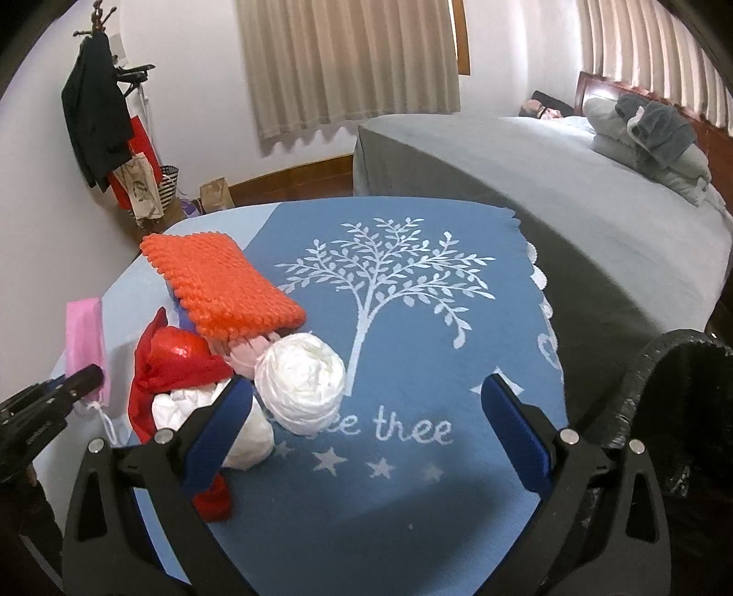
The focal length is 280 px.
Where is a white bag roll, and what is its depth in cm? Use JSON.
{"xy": [298, 375], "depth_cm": 13.8}
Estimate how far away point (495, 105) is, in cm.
188.8
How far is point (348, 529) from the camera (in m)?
0.108
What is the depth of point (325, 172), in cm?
192.9
